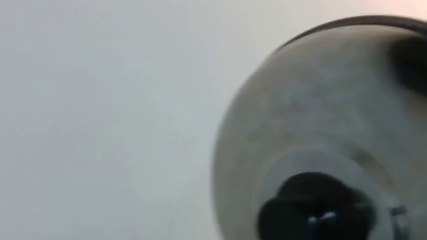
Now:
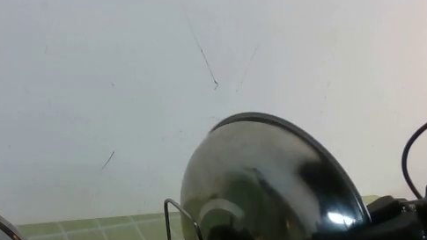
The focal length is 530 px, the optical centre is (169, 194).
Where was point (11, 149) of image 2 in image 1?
out of view
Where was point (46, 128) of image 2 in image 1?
out of view
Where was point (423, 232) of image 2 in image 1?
out of view
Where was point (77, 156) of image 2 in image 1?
out of view
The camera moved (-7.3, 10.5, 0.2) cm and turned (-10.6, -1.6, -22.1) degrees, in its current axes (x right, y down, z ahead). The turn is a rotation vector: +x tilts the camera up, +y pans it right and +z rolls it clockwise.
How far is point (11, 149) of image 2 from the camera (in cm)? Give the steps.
In image 1: out of view, so can't triangulate
Depth ~ 53.4 cm
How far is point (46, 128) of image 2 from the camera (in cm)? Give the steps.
In image 1: out of view, so can't triangulate
Depth ~ 54.0 cm
